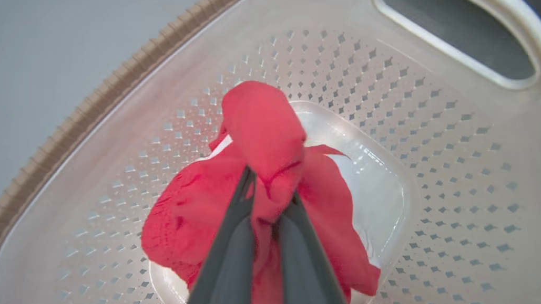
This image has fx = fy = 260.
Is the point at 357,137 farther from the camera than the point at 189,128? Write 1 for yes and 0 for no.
1

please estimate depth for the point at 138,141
151 mm

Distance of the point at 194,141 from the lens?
189 mm

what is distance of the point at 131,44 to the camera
338 mm

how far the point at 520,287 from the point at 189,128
223 mm

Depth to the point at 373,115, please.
241 mm

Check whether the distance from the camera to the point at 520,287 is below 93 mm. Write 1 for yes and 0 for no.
0

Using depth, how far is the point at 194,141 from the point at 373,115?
162 mm

